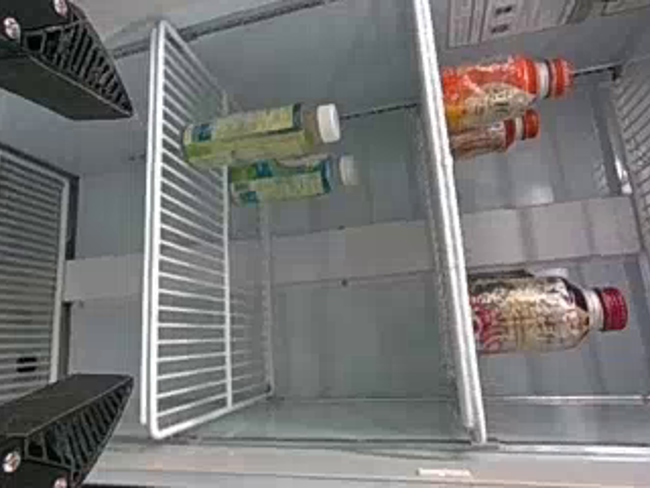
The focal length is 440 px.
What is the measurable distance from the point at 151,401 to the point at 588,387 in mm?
583

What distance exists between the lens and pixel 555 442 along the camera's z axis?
36.1cm

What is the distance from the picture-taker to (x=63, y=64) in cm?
13.0

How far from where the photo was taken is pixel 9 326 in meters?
0.725

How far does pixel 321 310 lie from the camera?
74.2 centimetres

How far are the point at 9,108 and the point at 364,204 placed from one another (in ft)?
1.946

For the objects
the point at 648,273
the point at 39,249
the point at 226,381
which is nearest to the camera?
the point at 226,381

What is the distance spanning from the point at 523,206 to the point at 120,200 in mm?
752

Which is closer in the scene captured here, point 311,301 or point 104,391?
point 104,391

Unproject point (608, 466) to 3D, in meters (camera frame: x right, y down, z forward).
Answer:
(0.196, 0.154, 0.320)

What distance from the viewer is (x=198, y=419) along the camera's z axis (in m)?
0.468

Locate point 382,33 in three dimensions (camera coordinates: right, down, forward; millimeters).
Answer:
(72, -266, 560)

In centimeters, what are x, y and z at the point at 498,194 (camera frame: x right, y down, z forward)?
(27.4, -7.9, 72.2)

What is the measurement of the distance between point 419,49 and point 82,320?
79.8 centimetres

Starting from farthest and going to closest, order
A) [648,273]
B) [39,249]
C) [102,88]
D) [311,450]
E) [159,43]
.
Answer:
[39,249] → [648,273] → [159,43] → [311,450] → [102,88]

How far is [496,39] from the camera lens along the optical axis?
0.586m

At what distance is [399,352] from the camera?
0.705 metres

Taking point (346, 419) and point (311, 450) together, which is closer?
point (311, 450)

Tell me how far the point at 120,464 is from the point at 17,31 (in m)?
0.354

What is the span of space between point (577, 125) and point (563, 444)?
0.534 meters

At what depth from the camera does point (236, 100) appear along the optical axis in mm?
674

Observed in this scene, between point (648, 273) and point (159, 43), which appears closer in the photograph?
point (159, 43)

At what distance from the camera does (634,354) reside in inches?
25.16
